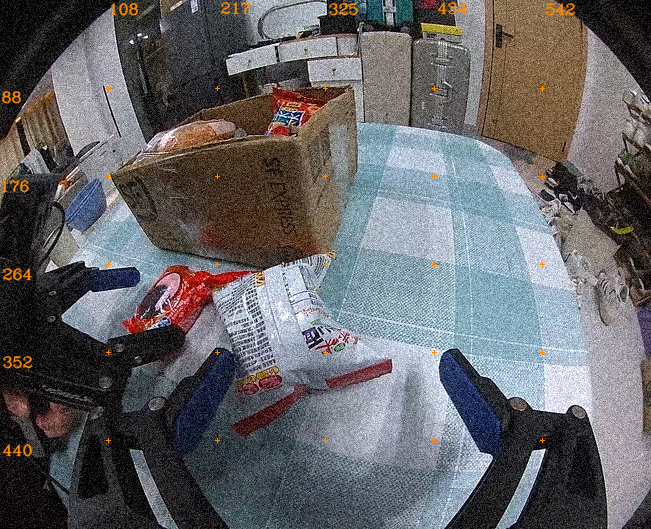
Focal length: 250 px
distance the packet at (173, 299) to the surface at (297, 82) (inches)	88.4
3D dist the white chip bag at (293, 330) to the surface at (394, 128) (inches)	19.8
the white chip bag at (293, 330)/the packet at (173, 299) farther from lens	packet
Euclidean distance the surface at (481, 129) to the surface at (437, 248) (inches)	109.2
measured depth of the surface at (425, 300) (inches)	7.6
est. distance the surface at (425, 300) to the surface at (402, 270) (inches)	1.4
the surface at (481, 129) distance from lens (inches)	77.5
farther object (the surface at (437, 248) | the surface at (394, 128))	surface at (394, 128)
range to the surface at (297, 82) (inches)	63.2
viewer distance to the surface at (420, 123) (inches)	59.0
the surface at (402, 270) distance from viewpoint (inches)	8.4
